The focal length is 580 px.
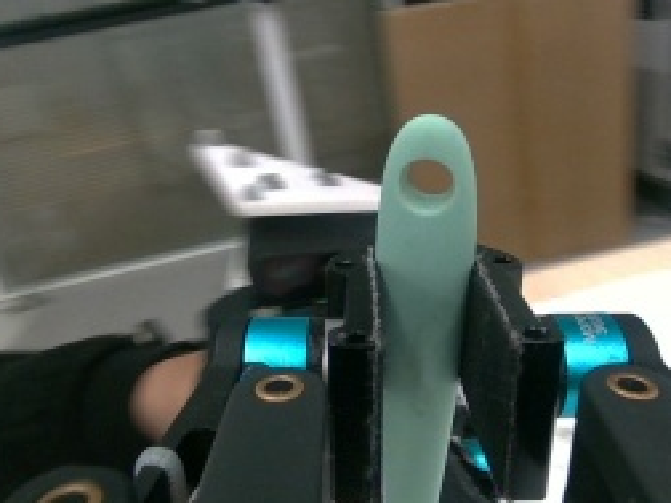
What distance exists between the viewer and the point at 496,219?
6.174 ft

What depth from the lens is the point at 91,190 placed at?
2529 millimetres

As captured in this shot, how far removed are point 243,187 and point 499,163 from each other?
1702 millimetres

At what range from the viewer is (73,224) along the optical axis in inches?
101.29

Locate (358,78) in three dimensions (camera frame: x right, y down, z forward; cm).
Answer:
(10.0, -74.2, 251.2)

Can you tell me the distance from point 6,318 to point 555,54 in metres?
2.357

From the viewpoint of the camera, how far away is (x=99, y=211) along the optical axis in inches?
100.98

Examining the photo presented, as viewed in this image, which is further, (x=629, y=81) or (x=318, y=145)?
(x=318, y=145)

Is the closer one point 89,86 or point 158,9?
point 158,9

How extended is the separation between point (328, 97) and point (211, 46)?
1.702ft

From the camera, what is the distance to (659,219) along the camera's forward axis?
2027 mm

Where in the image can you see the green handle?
[424,275]

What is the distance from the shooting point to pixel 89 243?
2608mm

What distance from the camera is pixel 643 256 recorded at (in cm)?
60.6

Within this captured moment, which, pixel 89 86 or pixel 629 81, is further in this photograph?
pixel 89 86

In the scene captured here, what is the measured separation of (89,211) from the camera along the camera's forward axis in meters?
2.560

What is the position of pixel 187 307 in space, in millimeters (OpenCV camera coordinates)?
(-562, 215, 2229)

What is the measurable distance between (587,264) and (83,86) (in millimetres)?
2301
